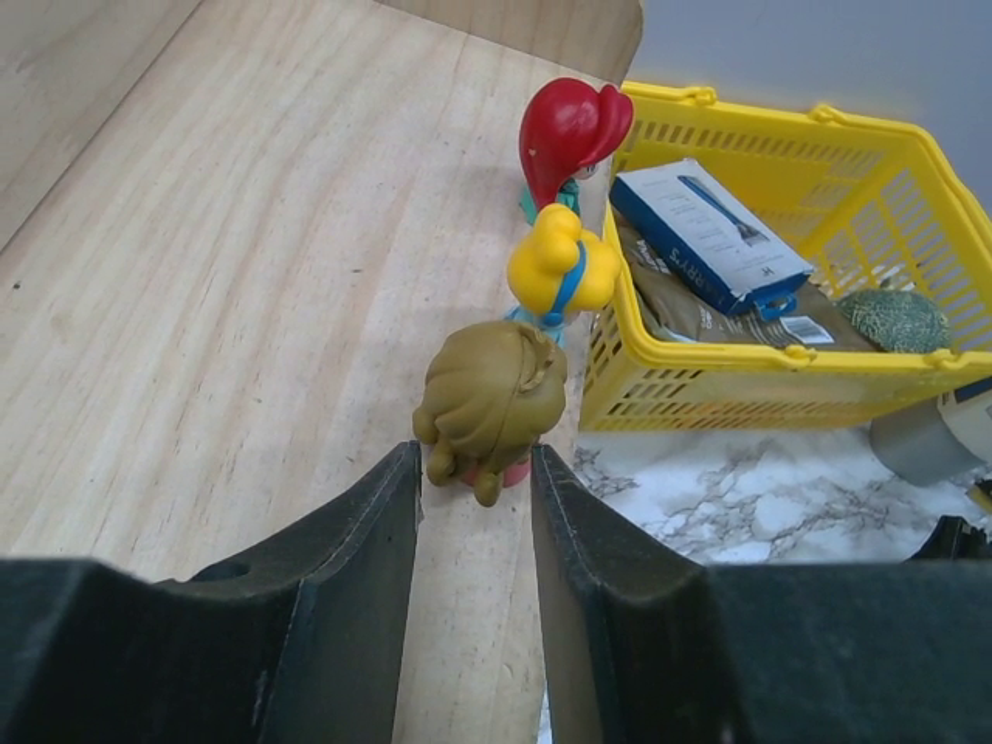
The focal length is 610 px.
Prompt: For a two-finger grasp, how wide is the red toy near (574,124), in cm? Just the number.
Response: 4.0

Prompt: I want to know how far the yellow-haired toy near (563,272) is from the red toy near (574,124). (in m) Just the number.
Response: 0.064

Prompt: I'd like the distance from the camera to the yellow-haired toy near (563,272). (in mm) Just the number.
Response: 167

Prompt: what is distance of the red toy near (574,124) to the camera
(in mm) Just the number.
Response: 200

